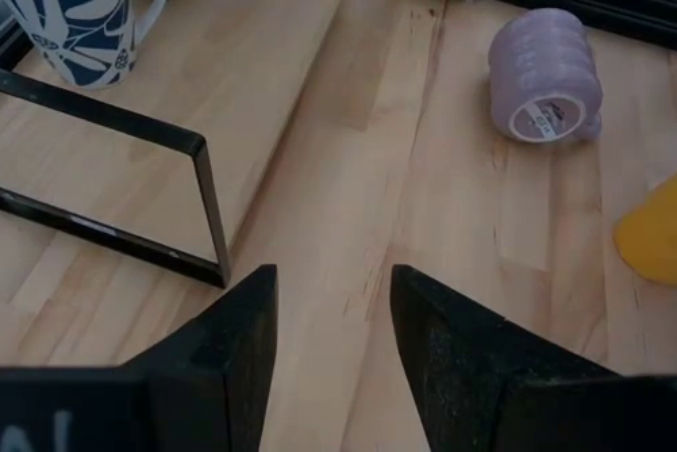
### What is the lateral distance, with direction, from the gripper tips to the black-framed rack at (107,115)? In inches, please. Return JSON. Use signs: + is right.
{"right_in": -3.5}

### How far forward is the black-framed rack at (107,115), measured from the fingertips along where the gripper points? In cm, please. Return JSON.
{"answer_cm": 8.4}

